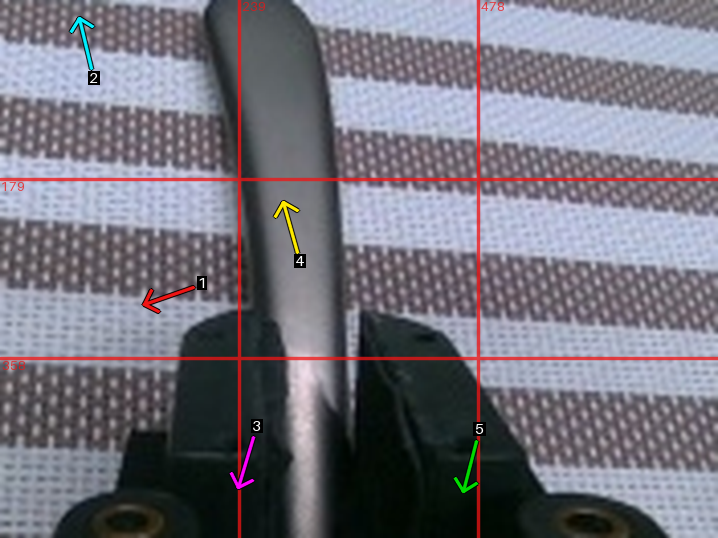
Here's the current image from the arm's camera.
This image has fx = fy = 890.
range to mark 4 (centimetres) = 11.2
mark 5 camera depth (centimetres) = 7.5
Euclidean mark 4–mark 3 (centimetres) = 4.9
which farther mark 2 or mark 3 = mark 2
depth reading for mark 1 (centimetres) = 12.0
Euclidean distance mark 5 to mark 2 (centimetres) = 10.7
